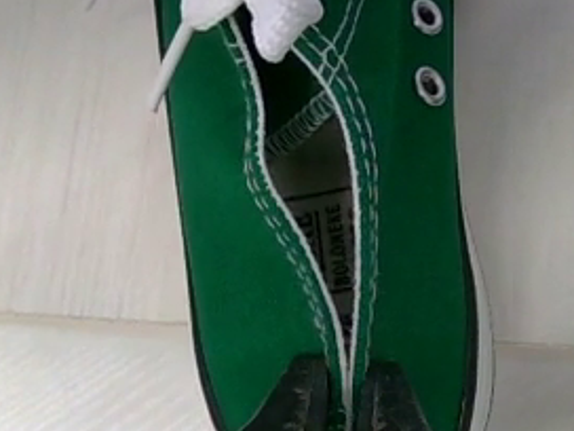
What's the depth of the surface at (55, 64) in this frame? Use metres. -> 0.246 metres.
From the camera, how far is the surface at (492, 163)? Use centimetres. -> 21.3 centimetres.
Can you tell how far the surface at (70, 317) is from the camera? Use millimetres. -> 222 millimetres.
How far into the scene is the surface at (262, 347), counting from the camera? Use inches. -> 5.7 inches.
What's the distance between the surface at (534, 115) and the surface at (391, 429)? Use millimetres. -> 135 millimetres.
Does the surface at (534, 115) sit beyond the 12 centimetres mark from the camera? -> Yes.
